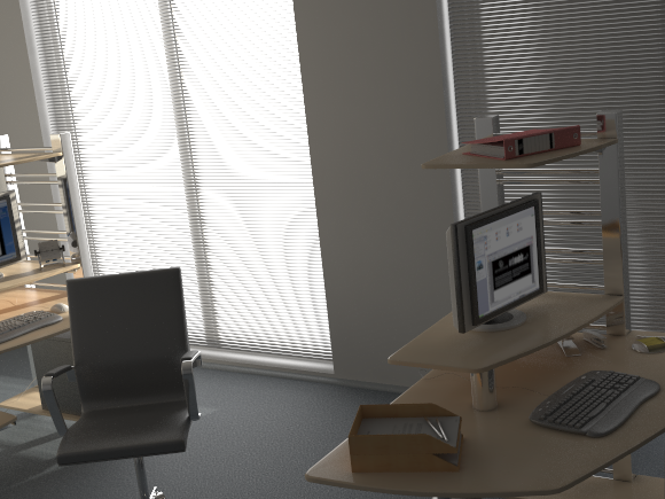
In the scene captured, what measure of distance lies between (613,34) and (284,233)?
2.18 meters

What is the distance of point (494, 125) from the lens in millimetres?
3898

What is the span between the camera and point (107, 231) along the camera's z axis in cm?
641

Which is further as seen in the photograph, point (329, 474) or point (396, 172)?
point (396, 172)

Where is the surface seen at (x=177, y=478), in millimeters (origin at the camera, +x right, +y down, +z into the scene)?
(-720, 1062, 4695)

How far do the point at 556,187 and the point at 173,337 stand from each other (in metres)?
1.92

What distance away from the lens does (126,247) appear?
6.35m

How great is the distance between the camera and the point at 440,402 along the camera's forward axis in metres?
3.39

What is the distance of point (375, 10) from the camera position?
4.96 metres

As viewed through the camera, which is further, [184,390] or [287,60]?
[287,60]

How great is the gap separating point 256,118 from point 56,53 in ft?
4.99

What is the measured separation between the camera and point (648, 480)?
397 cm

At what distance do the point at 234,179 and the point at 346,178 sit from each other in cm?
78

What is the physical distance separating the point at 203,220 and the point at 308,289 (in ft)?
2.83

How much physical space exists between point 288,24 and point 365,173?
2.91 ft

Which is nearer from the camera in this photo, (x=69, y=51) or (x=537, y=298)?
(x=537, y=298)

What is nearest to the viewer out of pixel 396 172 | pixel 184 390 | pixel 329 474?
pixel 329 474

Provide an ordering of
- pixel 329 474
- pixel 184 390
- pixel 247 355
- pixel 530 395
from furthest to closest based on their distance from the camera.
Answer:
pixel 247 355 > pixel 184 390 > pixel 530 395 > pixel 329 474

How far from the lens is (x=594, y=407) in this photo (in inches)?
125

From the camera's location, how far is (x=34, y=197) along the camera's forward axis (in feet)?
21.5

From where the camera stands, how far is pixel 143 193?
20.1 ft

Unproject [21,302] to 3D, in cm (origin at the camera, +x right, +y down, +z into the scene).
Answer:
(-161, 27, 522)

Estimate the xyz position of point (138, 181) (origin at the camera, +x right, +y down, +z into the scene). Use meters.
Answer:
(-1.18, -0.41, 6.15)
